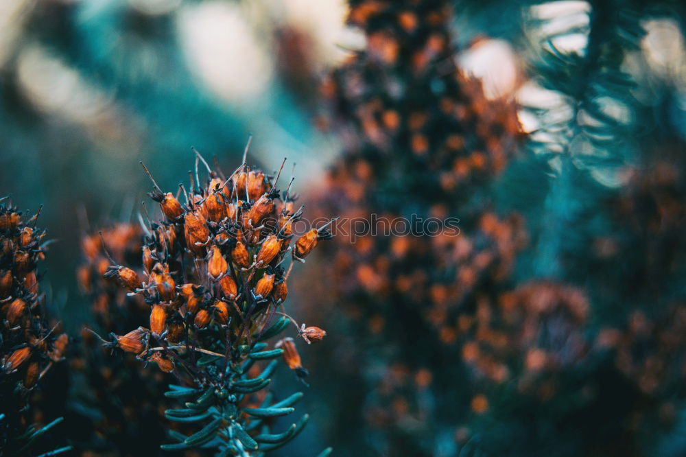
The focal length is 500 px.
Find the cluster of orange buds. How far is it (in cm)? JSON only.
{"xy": [216, 296], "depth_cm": 7.6}
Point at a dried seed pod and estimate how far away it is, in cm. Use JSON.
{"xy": [195, 232], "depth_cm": 7.8}
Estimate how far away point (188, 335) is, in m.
0.076
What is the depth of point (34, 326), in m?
0.085
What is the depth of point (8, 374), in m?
0.080
